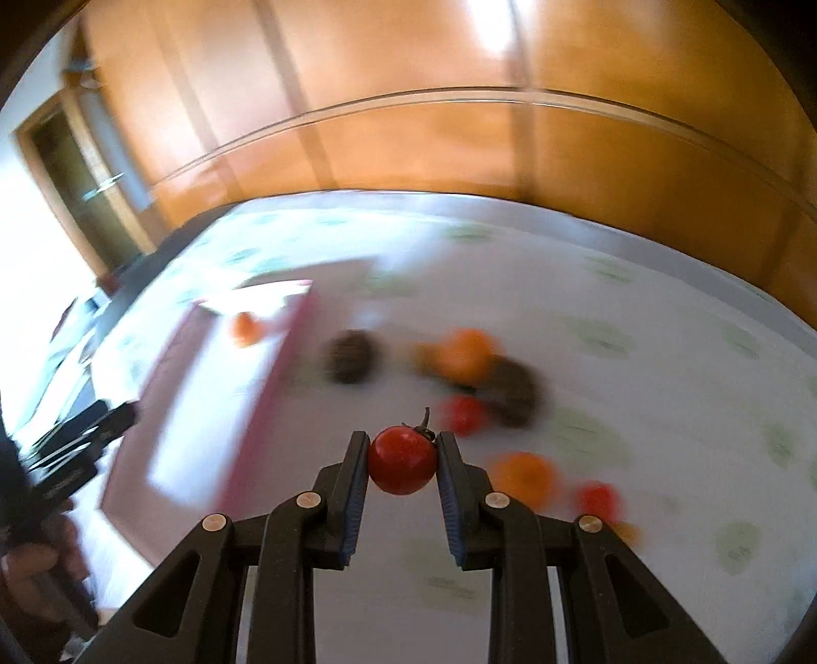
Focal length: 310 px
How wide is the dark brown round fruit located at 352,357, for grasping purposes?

0.04 metres.

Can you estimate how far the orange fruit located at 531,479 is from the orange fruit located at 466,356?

0.09 metres.

